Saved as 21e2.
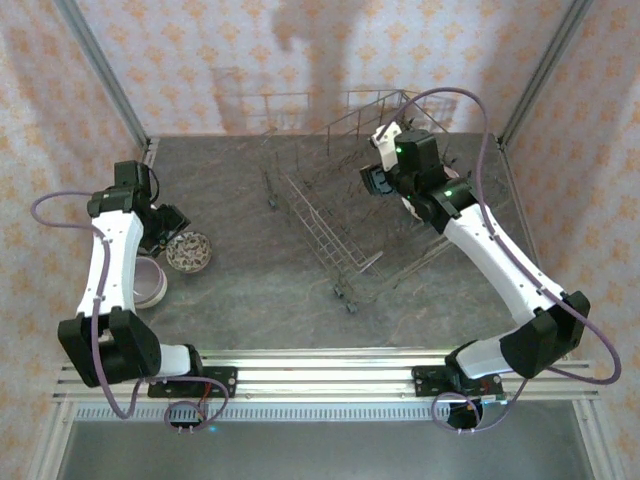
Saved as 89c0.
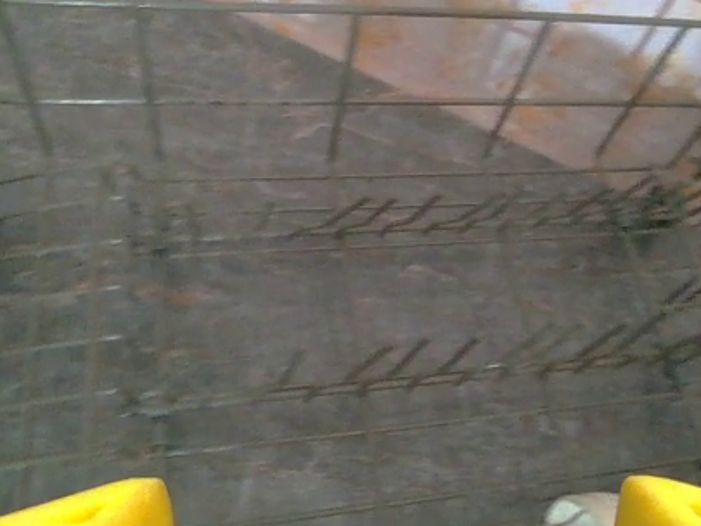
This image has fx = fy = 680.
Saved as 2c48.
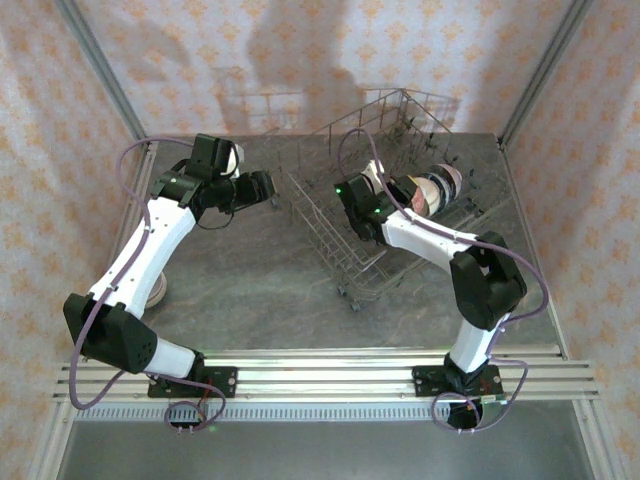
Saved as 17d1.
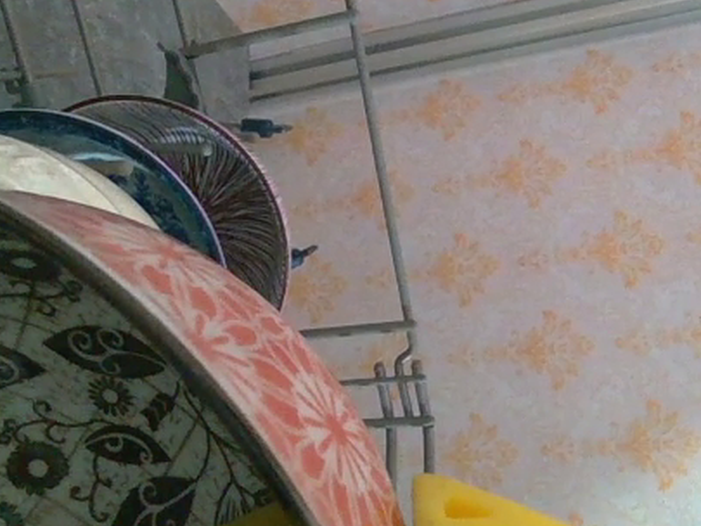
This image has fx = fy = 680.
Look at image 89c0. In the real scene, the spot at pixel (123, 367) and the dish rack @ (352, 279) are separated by 0.152 metres, point to point.
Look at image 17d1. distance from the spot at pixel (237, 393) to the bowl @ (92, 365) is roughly 0.067 metres
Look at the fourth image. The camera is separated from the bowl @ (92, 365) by 0.121 metres.
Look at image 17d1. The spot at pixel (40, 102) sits 0.334 metres from the camera.
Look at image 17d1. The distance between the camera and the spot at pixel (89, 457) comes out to 0.127 metres.
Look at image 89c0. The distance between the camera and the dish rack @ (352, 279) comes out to 0.456 metres.
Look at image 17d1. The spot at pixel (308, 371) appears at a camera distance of 0.078 metres.
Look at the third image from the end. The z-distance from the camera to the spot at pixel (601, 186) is 0.530 metres.
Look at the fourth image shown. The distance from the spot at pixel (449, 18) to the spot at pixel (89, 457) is 0.511 metres.
